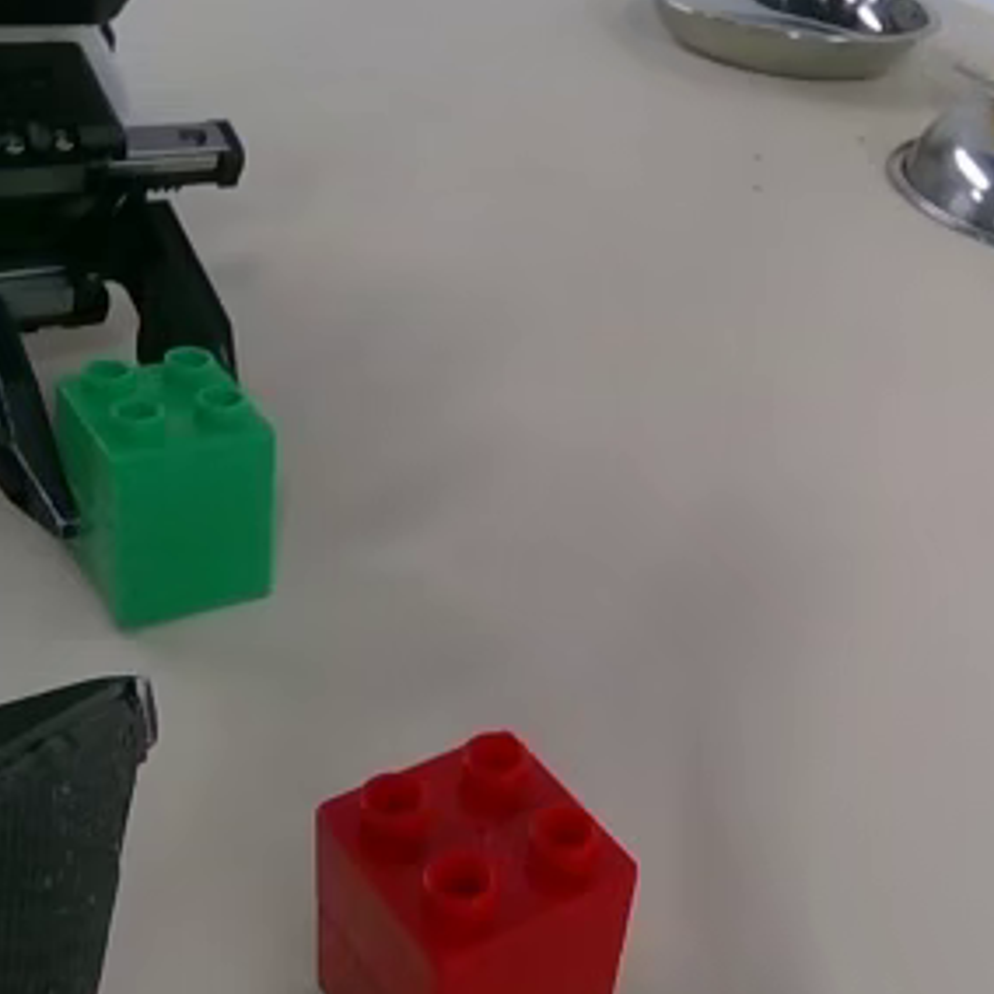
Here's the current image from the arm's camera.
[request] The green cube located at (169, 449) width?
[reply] Looks like 0.038 meters.
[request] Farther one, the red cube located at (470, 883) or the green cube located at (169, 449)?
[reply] It's the green cube.
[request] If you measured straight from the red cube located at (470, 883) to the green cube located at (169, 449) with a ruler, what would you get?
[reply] I get 0.115 meters.
